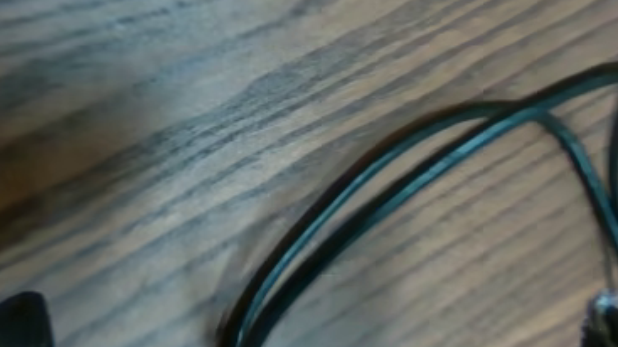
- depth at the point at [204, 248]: 5 inches
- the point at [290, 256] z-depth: 6 inches
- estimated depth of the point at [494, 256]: 7 inches
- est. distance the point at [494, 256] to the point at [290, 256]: 3 inches
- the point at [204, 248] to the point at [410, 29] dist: 3 inches
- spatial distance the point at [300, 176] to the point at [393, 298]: 2 inches
